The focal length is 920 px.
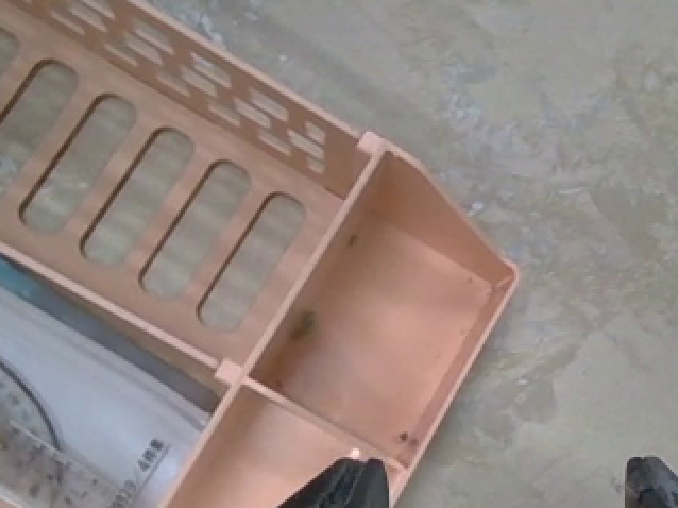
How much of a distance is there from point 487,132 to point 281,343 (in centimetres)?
12.4

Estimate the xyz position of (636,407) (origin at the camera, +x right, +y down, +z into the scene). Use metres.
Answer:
(0.123, 0.063, 0.362)

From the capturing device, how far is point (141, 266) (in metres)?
0.365

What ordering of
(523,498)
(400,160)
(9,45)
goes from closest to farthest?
(400,160) → (523,498) → (9,45)

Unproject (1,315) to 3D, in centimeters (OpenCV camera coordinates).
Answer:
(-10.3, 2.0, 31.6)

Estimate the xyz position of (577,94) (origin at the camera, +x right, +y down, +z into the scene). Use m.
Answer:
(0.102, -0.069, 0.385)

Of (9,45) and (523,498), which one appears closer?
(523,498)

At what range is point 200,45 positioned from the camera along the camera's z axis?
294 millimetres

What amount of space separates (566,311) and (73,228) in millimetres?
190

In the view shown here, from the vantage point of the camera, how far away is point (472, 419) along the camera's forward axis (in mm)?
360

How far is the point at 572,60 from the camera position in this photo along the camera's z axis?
38.8cm

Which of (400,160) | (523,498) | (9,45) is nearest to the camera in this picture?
(400,160)

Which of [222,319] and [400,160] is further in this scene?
[222,319]

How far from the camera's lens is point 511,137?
1.249 ft

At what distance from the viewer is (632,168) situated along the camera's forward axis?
1.247 feet

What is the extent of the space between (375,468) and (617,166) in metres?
0.279

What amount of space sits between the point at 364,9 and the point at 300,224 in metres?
0.093

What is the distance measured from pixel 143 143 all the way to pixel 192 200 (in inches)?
1.07

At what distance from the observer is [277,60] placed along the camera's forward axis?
15.07 inches

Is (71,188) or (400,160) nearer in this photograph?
(400,160)

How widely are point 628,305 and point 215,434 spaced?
7.24 inches

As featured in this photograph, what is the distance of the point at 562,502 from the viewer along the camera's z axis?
0.355 metres

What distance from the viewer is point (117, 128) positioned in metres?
0.376
